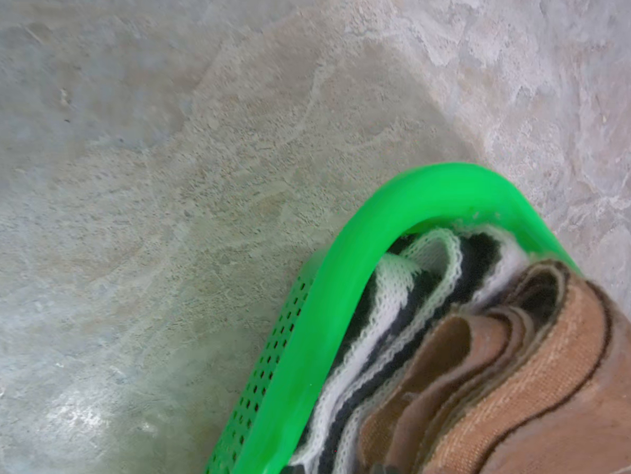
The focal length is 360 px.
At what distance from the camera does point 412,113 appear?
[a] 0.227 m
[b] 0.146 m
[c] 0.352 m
a

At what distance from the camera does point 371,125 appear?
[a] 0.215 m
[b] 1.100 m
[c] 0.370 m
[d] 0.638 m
a

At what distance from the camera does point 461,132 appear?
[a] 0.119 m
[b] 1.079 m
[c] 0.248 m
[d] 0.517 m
c

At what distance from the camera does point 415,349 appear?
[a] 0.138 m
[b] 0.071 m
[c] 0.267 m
a

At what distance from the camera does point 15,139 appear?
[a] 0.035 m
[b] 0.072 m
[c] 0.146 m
c

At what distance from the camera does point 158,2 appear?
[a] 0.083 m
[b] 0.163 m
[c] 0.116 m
b

